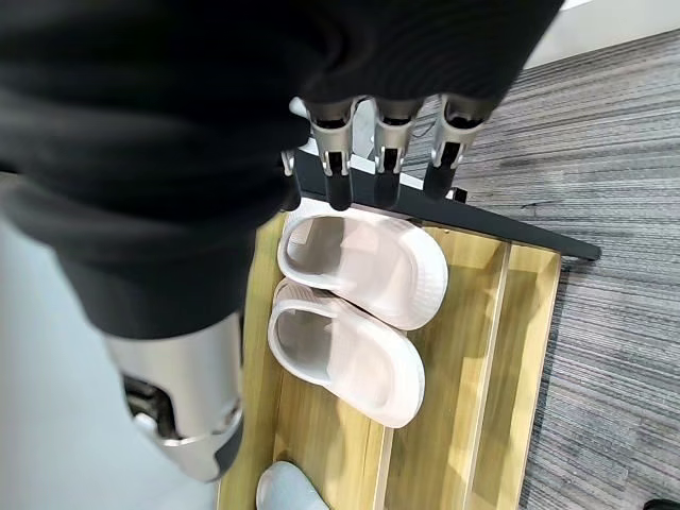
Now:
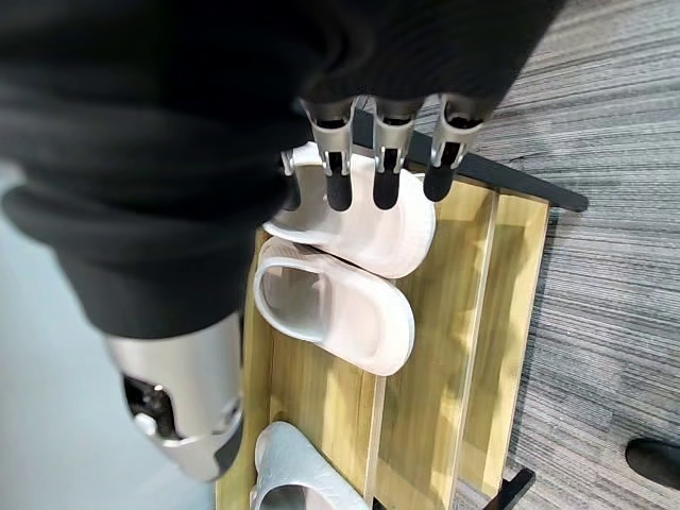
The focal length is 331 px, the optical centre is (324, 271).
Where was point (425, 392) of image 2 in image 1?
[434, 439]
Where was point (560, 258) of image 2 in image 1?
[573, 306]
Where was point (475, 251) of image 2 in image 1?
[486, 298]
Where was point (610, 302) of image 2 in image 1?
[625, 354]
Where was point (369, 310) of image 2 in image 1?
[379, 359]
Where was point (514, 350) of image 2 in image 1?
[526, 398]
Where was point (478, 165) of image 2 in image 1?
[488, 218]
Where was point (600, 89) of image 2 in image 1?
[612, 144]
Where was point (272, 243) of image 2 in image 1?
[288, 284]
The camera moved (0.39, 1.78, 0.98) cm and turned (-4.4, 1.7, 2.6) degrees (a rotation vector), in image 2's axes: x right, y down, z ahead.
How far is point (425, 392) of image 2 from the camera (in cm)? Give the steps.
Match in image 1: (434, 439)
Lens distortion: small
Without the rotation = (434, 439) rotated by (4.4, -1.7, -2.6) degrees = (426, 402)
Shift in y = 402 - 392 = 10 px
Pixels from centre = 402 - 271 = 131 px
Depth = (focal length * move down - pixels from centre * move ahead) / shift = (331 * 1.78 - 131 * 0.98) / 10 = (589.18 - 128.38) / 10 = 460.8 / 10 = 46.1 cm
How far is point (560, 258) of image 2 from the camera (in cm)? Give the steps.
Match in image 1: (573, 306)
Lens distortion: small
Without the rotation = (573, 306) rotated by (4.4, -1.7, -2.6) degrees = (558, 269)
Shift in y = 269 - 258 = 11 px
Pixels from centre = 269 - 271 = -2 px
Depth = (focal length * move down - pixels from centre * move ahead) / shift = (331 * 1.78 - (-2) * 0.98) / 11 = (589.18 - (-1.96)) / 11 = 591.14 / 11 = 53.7 cm
